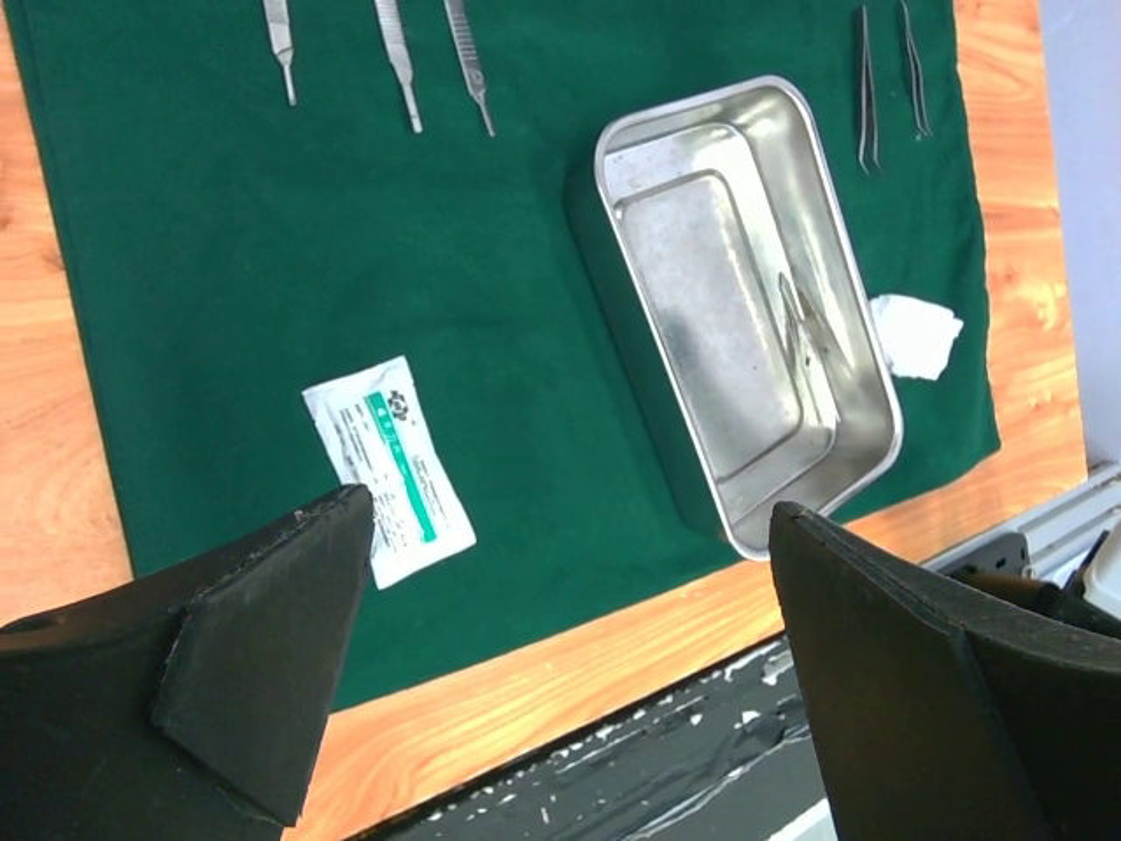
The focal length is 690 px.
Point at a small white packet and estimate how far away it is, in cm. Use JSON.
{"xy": [368, 416], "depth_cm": 29.9}
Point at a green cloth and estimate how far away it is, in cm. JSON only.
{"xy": [263, 249], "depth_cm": 28.0}
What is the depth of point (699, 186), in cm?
40.3
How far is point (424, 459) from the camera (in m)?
0.313
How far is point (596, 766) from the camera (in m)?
0.363
